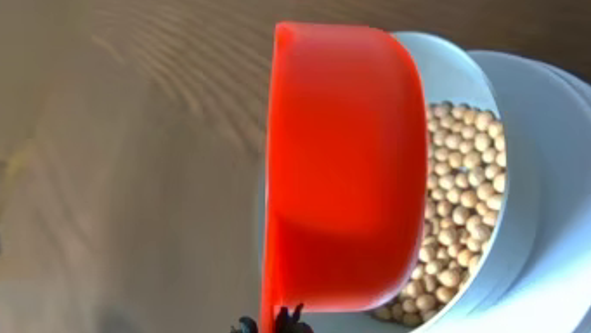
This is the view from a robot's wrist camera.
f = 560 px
Of the scoop and the bowl, the one nearer the lens is the scoop.
